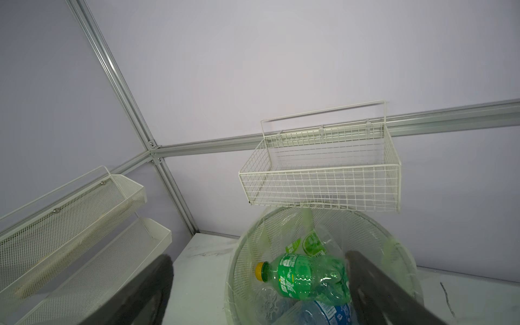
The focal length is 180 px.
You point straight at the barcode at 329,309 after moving 11.2 cm right and 23.1 cm down.
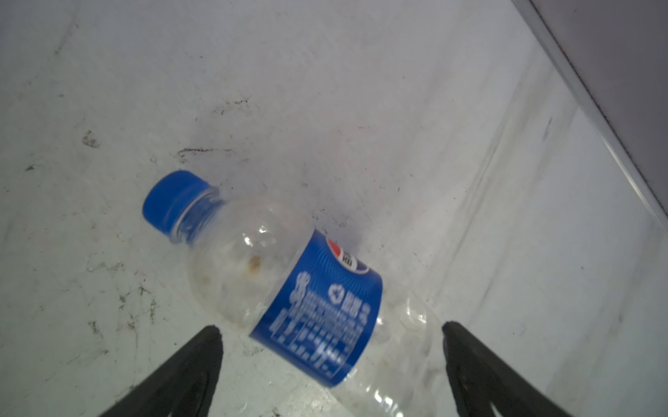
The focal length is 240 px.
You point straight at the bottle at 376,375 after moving 3.2 cm right and 8.0 cm down.
